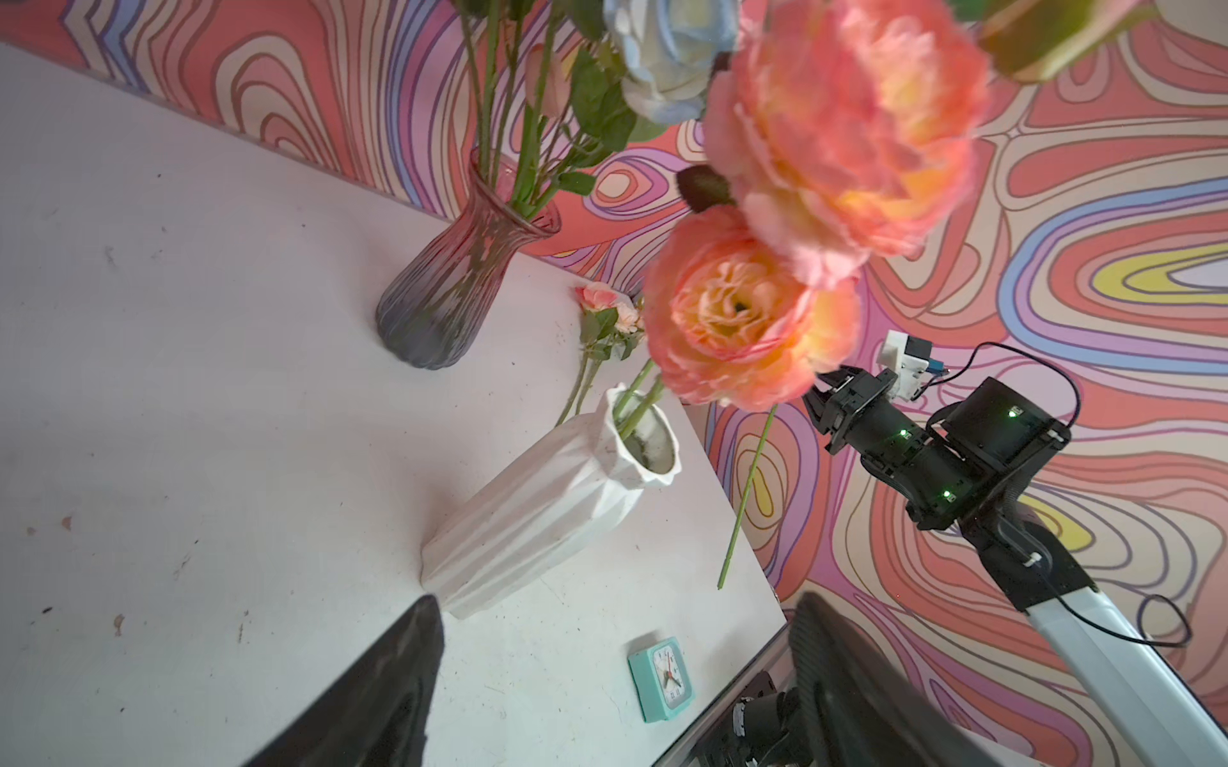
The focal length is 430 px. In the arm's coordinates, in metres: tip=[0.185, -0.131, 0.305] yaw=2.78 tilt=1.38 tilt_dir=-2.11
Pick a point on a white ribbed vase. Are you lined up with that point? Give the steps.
White ribbed vase: at (538, 512)
Spot straight below the gripper: below the image
Gap right in the image ≈ 0.069 m
Gap up in the image ≈ 0.121 m
Image right, in the arm's axes = (cos(yaw), sin(yaw)) = (cos(2.78), sin(2.78)) = (-0.935, 0.354)
Image up, in the arm's axes = (-sin(yaw), cos(yaw)) = (-0.354, -0.935)
Move = gap right × image right + gap up × image up = 0.069 × (-0.935, 0.354) + 0.121 × (-0.354, -0.935) = (-0.107, -0.089) m
New position = tip + move = (0.185, -0.131) + (-0.107, -0.089) = (0.078, -0.220) m
Length of the move = √((-0.107)² + (-0.089)²) = 0.139 m
Lined up (within 0.02 m)? 0.139 ≥ 0.02, so no
